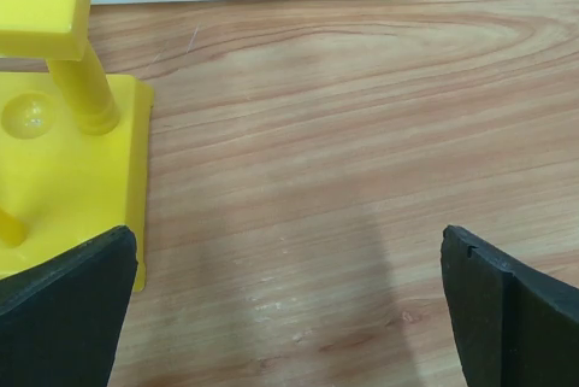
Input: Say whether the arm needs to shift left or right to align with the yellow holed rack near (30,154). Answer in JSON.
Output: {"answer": "left"}
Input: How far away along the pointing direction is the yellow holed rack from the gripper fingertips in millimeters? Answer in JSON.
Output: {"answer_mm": 34}
